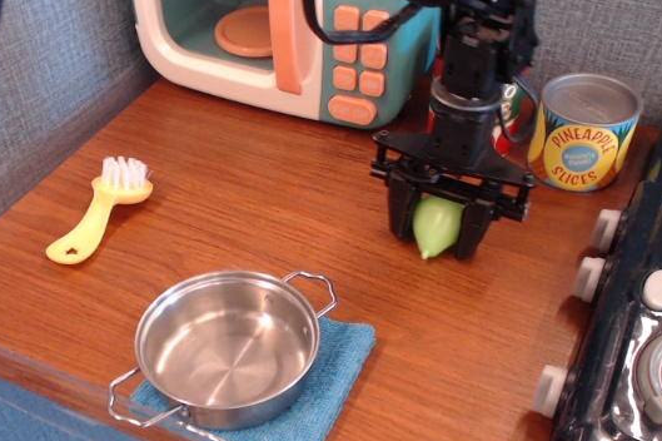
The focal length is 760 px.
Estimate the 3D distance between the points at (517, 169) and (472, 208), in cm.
3.4
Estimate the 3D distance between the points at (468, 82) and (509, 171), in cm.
6.5
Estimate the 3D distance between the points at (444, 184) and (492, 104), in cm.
6.6
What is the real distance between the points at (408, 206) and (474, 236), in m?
0.047
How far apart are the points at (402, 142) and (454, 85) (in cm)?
5.7
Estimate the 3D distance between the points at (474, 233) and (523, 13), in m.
0.137
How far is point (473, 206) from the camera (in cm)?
45.7
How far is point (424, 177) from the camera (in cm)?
47.3
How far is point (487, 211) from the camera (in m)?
0.455
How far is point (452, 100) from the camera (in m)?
0.417
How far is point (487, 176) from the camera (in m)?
0.446
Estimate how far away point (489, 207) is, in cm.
45.3
